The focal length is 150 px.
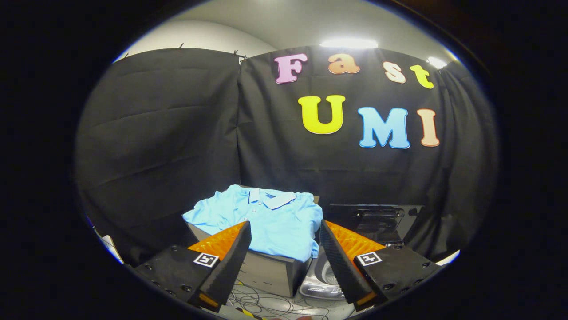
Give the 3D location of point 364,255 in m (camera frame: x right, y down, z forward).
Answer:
(0.048, 0.064, 0.065)

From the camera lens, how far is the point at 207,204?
425 millimetres

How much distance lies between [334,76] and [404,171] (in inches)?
35.69

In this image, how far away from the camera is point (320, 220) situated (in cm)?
38.5

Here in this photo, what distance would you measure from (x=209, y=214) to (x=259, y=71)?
1184 millimetres

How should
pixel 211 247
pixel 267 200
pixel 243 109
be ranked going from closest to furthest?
pixel 211 247, pixel 267 200, pixel 243 109

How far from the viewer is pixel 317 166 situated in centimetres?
99.9

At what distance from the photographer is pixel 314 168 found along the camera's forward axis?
1008 millimetres

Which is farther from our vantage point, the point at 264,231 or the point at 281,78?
the point at 281,78

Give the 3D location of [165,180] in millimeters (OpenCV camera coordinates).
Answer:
(-737, 99, 639)

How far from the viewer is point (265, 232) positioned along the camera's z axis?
30.9 cm

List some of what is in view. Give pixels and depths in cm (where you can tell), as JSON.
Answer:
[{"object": "folded light blue polo shirt", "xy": [266, 220], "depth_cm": 35.6}, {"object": "dark box", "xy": [272, 270], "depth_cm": 28.1}, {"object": "washing machine", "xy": [324, 278]}]

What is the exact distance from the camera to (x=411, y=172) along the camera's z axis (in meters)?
0.73

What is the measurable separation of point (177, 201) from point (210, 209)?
571 millimetres

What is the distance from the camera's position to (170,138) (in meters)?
0.64

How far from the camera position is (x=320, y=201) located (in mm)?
1040

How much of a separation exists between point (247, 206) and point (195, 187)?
24.72 inches

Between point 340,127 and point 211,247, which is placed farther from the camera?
point 340,127
